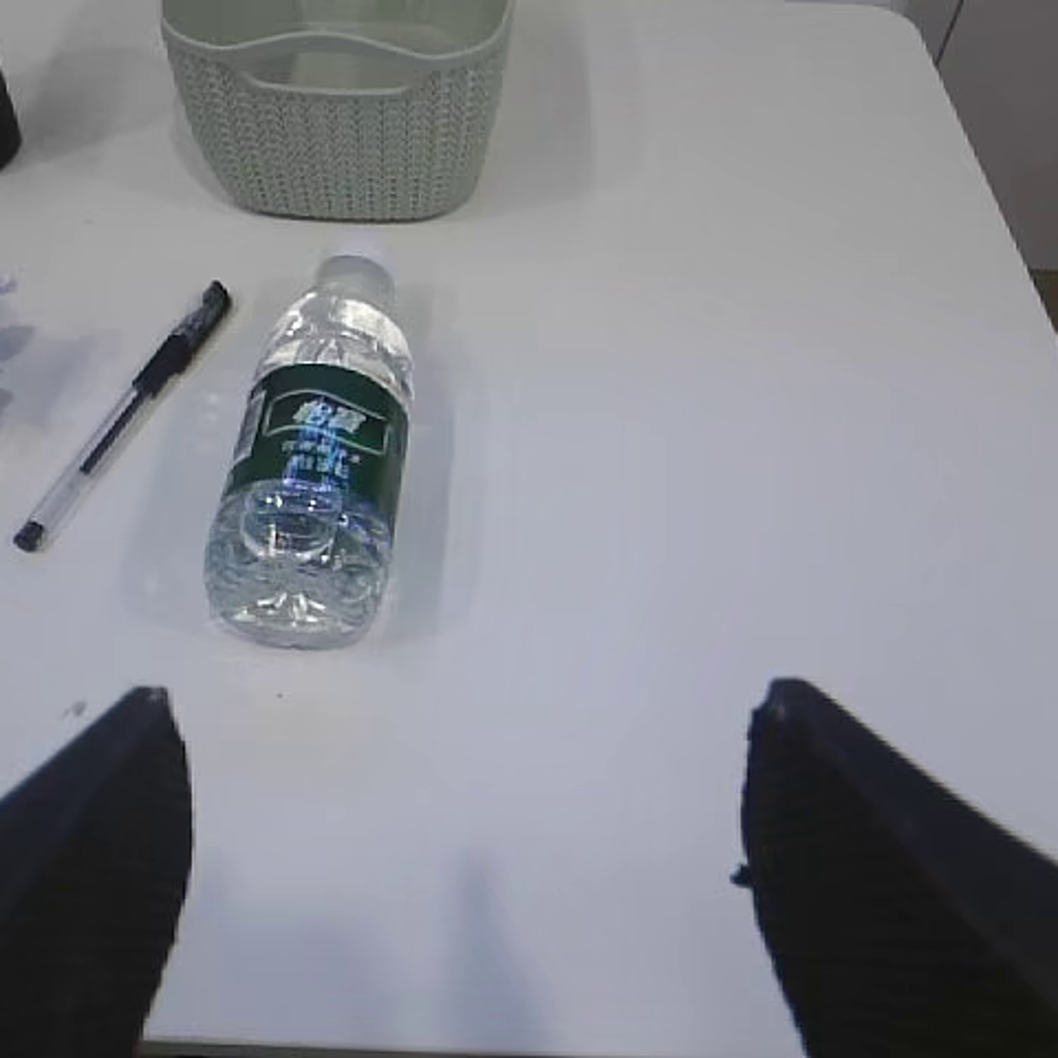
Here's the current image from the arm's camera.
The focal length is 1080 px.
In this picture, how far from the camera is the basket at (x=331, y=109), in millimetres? 458 millimetres
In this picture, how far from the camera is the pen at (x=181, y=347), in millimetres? 453 millimetres
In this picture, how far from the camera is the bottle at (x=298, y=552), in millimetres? 336 millimetres
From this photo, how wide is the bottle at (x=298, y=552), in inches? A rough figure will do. 2 inches
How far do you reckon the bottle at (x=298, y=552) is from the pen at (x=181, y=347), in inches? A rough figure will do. 6 inches
